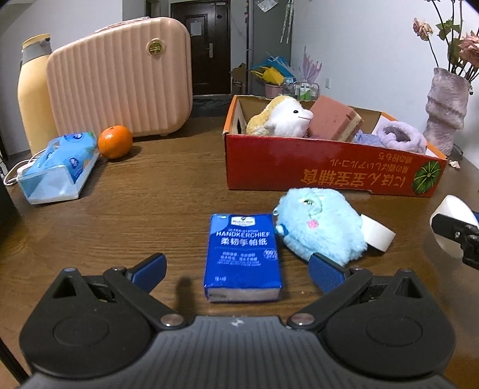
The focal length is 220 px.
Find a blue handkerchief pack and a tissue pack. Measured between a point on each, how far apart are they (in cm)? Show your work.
Blue handkerchief pack: at (243, 254), depth ≈ 15.9 cm
Tissue pack: at (74, 150), depth ≈ 25.6 cm
Offset in the image plane ≈ 26.7 cm
Depth offset = 25.6 − 15.9 = 9.7 cm
Straight-line distance = √(offset in the image plane² + depth offset²) = √(26.7² + 9.7²) = 28.4 cm
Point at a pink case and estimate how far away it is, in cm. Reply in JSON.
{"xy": [120, 77], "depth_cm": 31.5}
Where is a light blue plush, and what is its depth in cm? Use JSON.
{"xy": [320, 223], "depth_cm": 17.1}
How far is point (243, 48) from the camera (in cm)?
374.2
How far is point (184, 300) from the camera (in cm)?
15.4
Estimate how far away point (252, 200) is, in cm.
25.2
